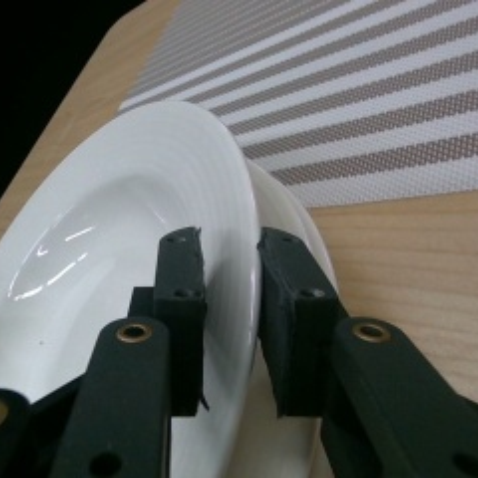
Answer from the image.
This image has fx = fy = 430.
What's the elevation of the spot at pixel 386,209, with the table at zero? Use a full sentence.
Relative to the table, the height of the spot at pixel 386,209 is 0.0 cm.

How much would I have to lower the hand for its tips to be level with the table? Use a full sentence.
The tool tip's height over the table is 6.2 cm.

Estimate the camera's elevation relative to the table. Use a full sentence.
The lens's height over the table is 13.7 cm.

